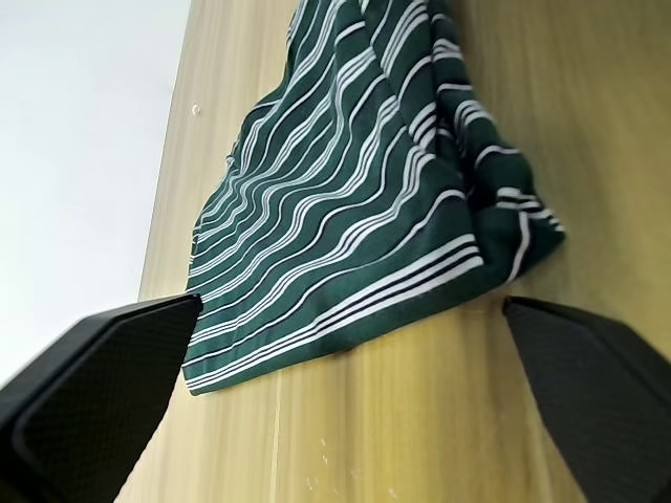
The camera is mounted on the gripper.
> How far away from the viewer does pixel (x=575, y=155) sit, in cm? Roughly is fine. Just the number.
9
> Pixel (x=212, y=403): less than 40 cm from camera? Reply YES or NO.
YES
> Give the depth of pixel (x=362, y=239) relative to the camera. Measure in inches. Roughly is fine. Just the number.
6
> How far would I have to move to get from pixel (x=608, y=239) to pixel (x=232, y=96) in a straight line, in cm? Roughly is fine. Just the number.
39
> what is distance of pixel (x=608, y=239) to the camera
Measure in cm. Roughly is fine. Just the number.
8
